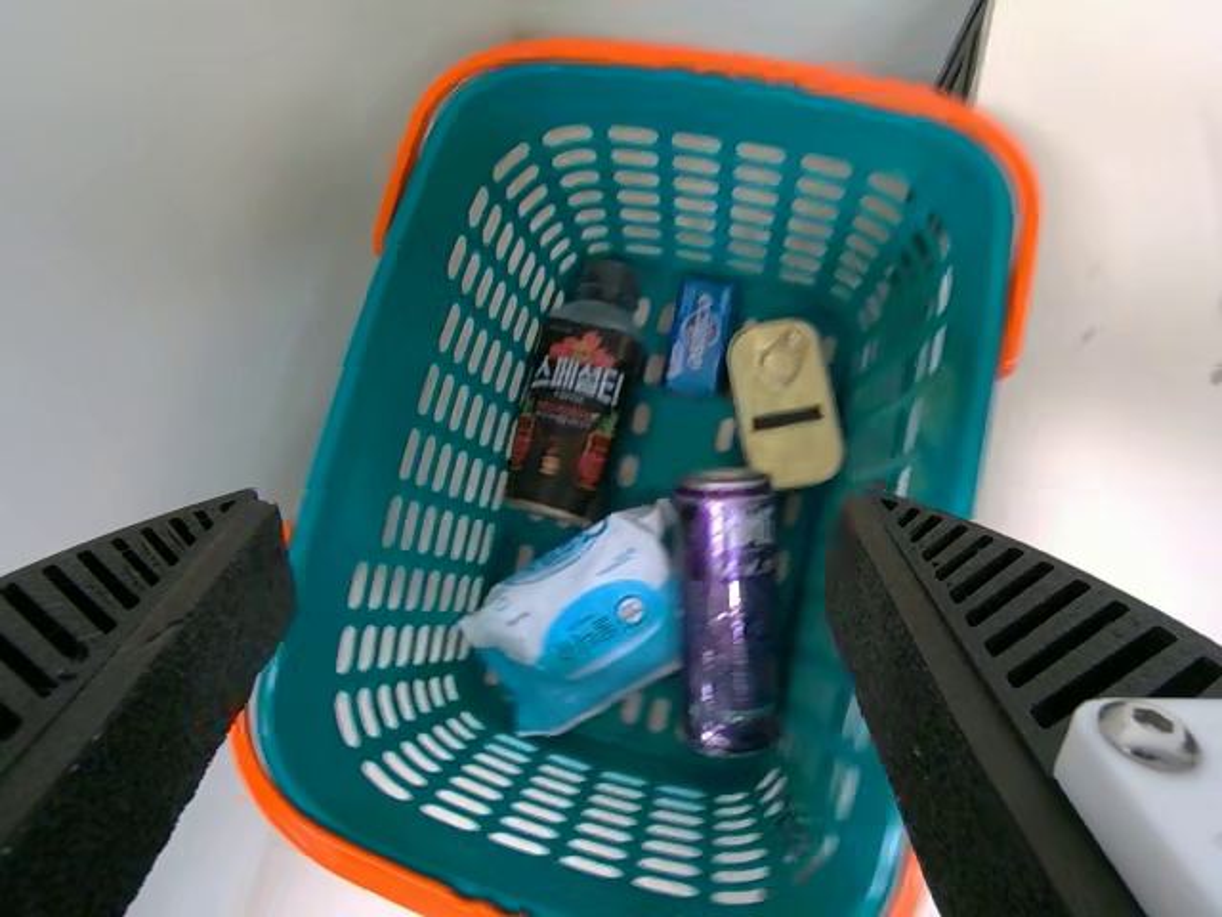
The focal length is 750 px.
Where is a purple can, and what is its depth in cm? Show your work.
Location: (728, 505)
Edges: (685, 613), (774, 609)
Size in the image = √((774 - 685)² + (613 - 609)²) = 89 px
Real size ≈ 4.8 cm
Distance = focal length × real size / size in the image = 750 × 4.8 / 89 = 40.4 cm
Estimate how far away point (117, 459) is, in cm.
39.4
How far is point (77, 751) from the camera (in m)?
0.068
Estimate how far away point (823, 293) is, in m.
0.476
